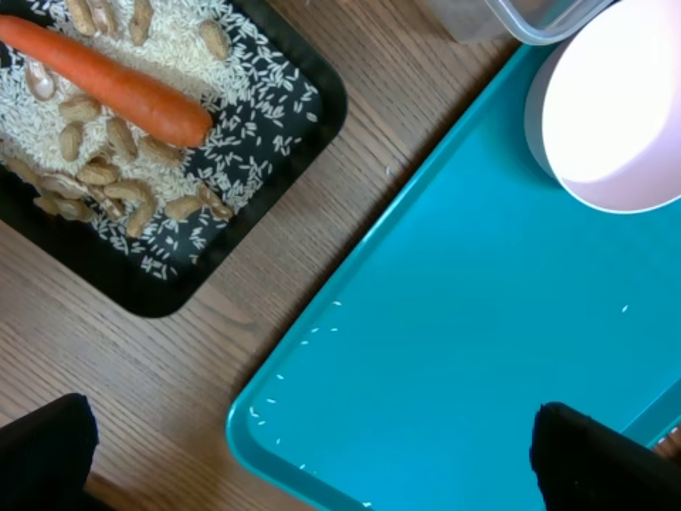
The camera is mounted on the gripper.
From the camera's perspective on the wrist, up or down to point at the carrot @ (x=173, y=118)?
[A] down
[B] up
[B]
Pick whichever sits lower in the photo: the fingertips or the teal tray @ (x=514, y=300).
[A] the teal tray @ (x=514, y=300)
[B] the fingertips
[B]
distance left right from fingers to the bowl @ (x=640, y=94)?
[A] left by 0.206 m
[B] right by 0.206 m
[B]
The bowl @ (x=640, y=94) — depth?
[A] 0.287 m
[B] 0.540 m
[A]
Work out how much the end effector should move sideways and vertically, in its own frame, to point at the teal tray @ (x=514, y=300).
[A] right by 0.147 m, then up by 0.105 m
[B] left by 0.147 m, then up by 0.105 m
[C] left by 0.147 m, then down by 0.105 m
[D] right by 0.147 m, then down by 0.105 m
[D]
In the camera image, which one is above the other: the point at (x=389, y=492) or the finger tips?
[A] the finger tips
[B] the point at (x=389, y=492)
[A]
